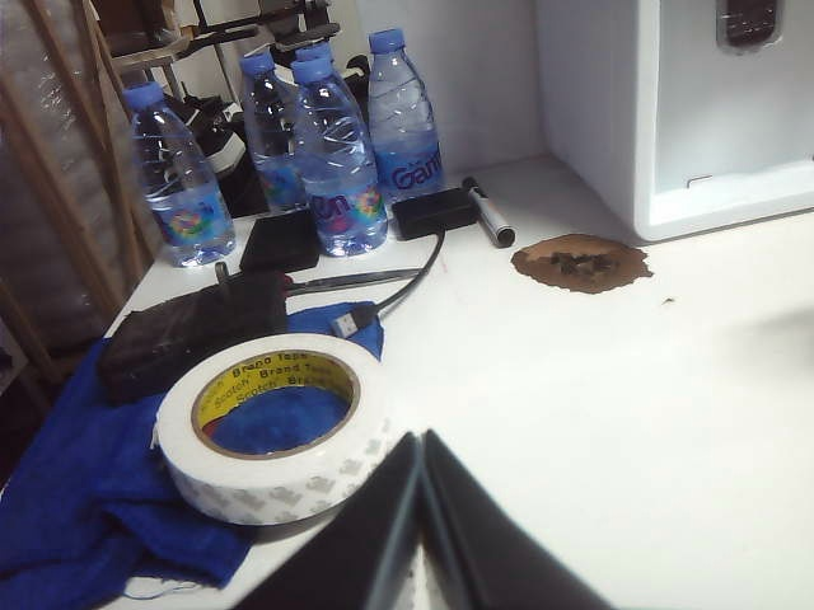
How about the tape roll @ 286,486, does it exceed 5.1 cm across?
Yes.
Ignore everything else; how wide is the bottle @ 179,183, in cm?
6.0 cm.
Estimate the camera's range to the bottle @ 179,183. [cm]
54.6 cm.
